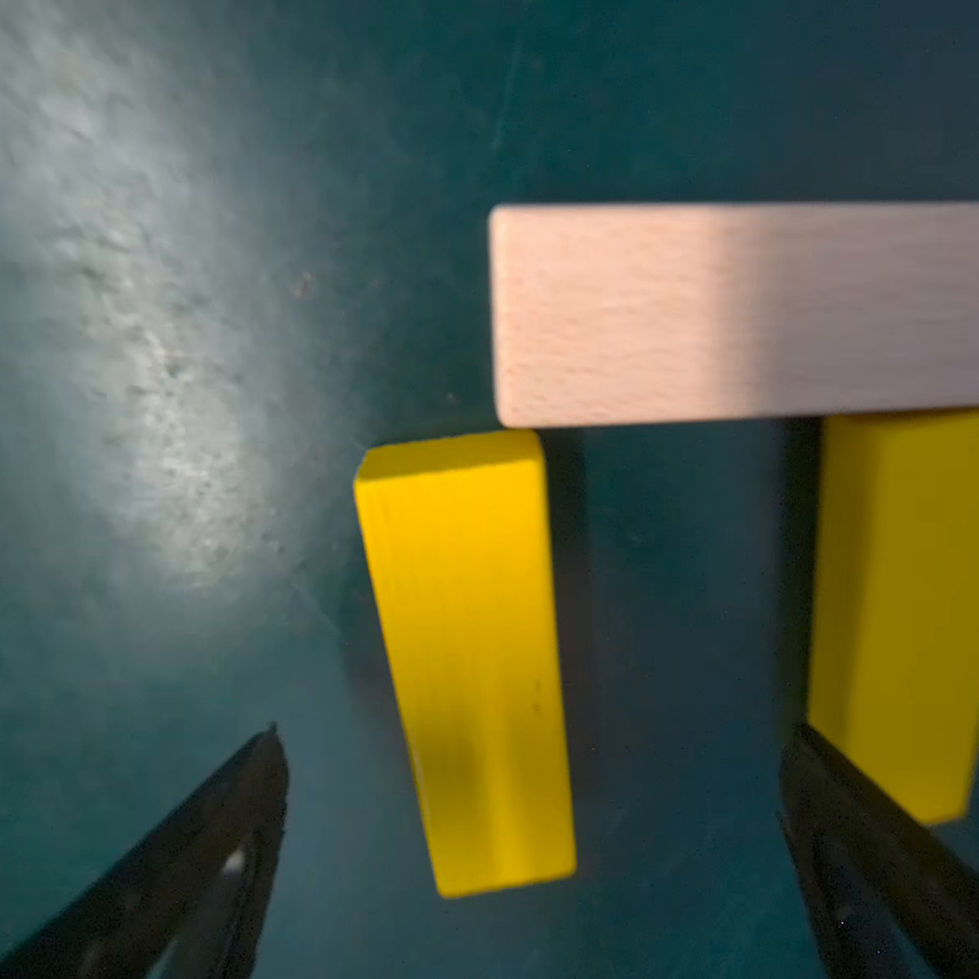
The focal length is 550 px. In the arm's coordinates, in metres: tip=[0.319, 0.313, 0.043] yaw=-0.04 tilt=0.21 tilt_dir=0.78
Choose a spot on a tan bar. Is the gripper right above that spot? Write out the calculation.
Tan bar: pixel (791, 312)
Where the gripper would land: (522, 763)
Offset right in the picture ~ 0.039 m
Offset up in the picture ~ 0.074 m
Picture right, in the arm's axes = (cos(yaw), sin(yaw)) = (cos(-0.04), sin(-0.04)) = (0.999, -0.040)
Picture up, in the arm's axes = (-sin(yaw), cos(yaw)) = (0.040, 0.999)
Move = offset right * picture right + offset up * picture up = 0.039 * (0.999, -0.040) + 0.074 * (0.040, 0.999) = (0.042, 0.072) m
New position = tip + move = (0.319, 0.313) + (0.042, 0.072) = (0.361, 0.385) m
Distance to move = sqrt(0.042**2 + 0.072**2) = 0.083 m
Lined up (within 0.02 m)? 0.083 >= 0.02, so no
